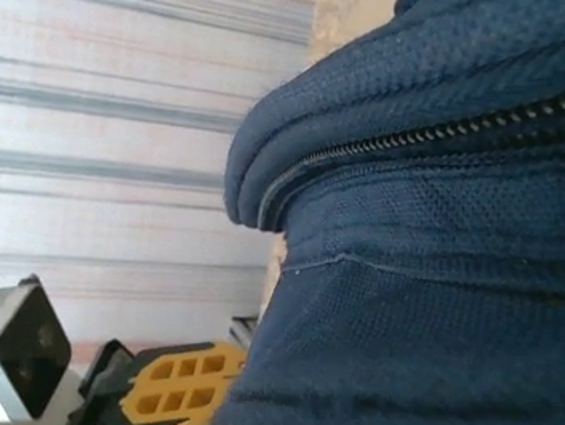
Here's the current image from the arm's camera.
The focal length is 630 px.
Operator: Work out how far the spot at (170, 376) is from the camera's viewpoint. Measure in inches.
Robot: Approximately 10.8in.
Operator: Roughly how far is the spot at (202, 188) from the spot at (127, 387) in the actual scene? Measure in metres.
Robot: It comes to 0.501m.
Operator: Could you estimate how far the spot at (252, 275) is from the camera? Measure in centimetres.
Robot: 82.4cm, roughly.
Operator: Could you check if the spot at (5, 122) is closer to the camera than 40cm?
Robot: No
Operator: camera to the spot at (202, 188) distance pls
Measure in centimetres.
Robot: The depth is 76.1cm.
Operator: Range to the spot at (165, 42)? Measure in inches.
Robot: Around 27.3in.
